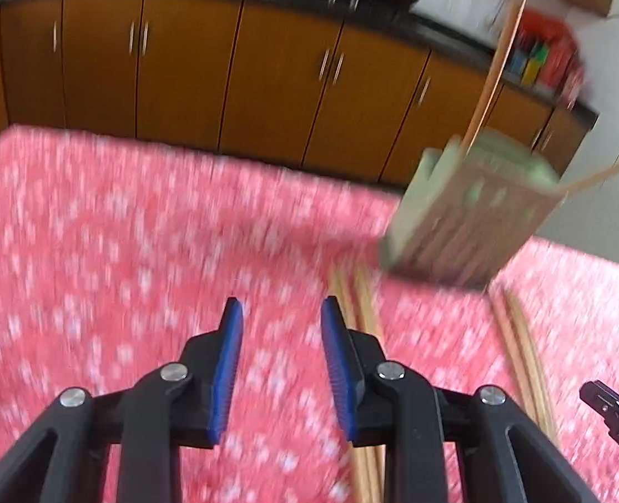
From where this photo was taken, how far away is the point at x=255, y=252? [cm] Number only.
=> 29.1
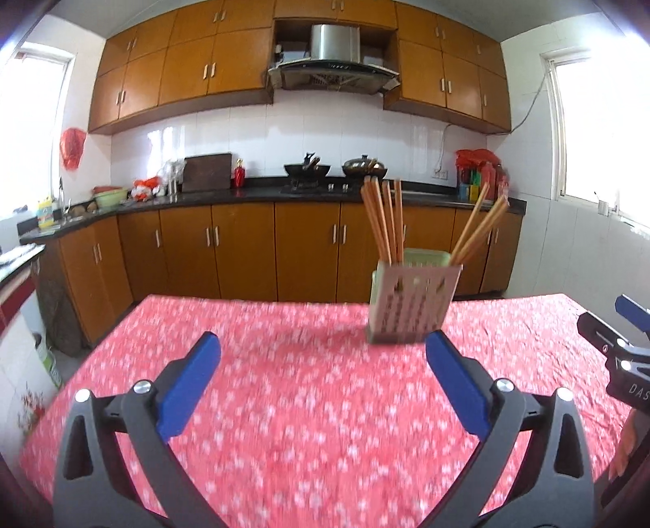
From where this photo was taken, how far away is the point at x=263, y=222? [cm] Number only.
=> 143.3
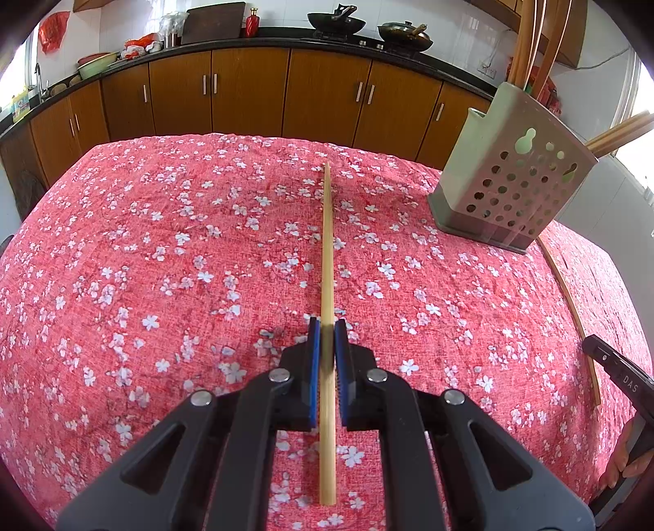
From where this photo was taken, how far away is the point at x=184, y=98? [cm] Number only.
=> 94.2
